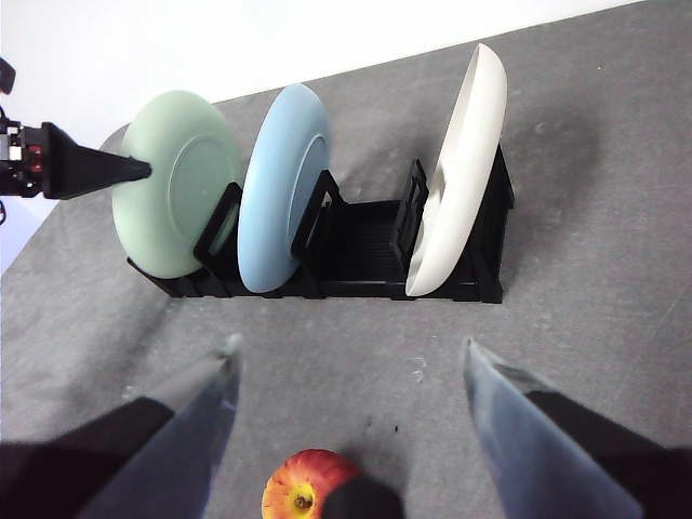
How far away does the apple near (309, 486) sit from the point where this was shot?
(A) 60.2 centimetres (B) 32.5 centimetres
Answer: (B)
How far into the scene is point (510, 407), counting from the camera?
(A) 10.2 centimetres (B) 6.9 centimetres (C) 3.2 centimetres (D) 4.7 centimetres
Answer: (A)
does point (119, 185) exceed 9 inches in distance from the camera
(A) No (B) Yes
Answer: (B)
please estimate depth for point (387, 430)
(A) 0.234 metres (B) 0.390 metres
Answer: (B)
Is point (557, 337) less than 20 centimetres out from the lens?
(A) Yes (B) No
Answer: (B)
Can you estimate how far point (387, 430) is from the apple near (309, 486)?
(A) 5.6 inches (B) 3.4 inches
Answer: (B)
